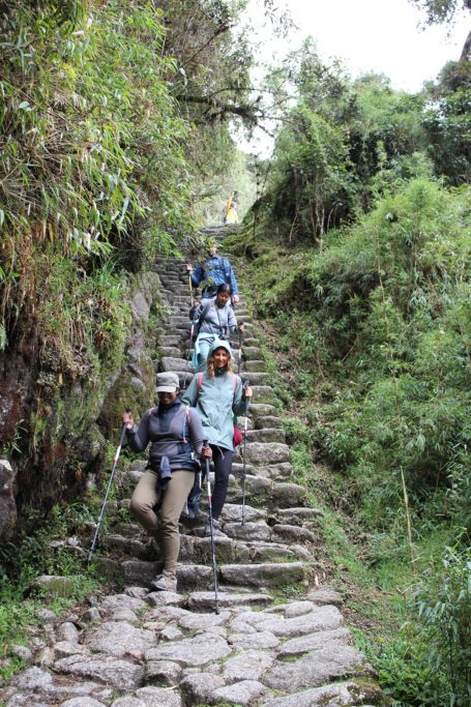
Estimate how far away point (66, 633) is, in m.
4.29
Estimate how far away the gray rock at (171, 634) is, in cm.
431.6
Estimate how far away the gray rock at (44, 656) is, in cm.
388.8
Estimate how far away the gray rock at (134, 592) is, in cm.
508.6
